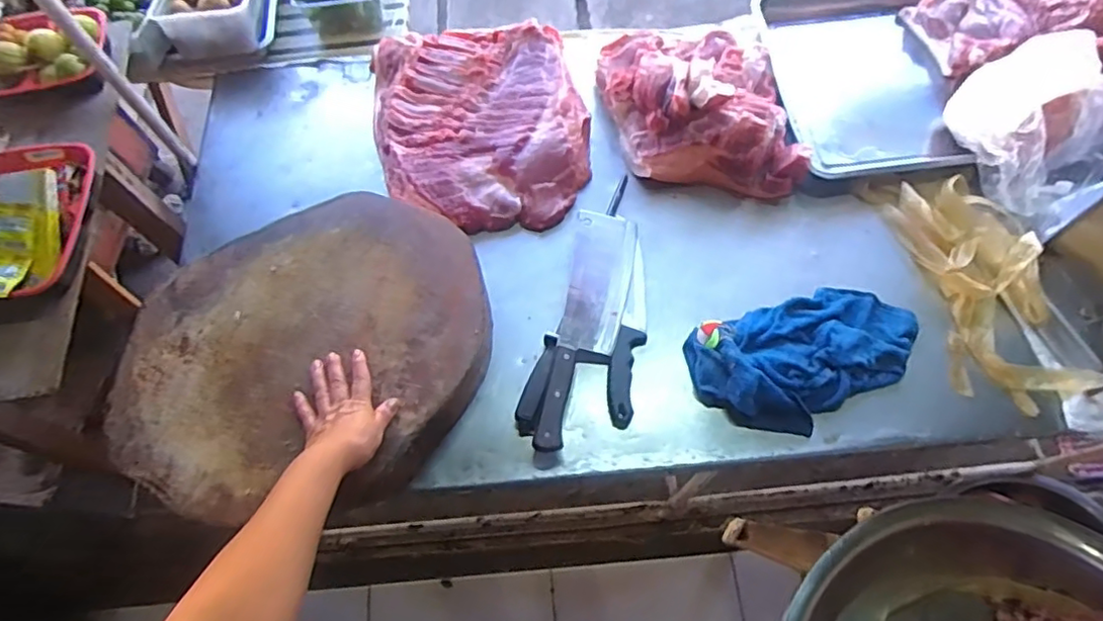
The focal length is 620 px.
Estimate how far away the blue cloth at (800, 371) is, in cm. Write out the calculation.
Edges: (694, 395), (919, 329)
Physical span ≈ 30.8 cm
Apparent span = √((919 − 694)² + (395 − 329)²) = 234 px
Distance = focal length × physical span ÷ apparent span = 620 × 30.8 ÷ 234 = 81.6 cm
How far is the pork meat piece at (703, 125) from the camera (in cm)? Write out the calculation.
Edges: (601, 49), (805, 174)
Physical span ≈ 36.9 cm
Apparent span = √((805 − 601)² + (174 − 49)²) = 239 px
Distance = focal length × physical span ÷ apparent span = 620 × 36.9 ÷ 239 = 95.7 cm
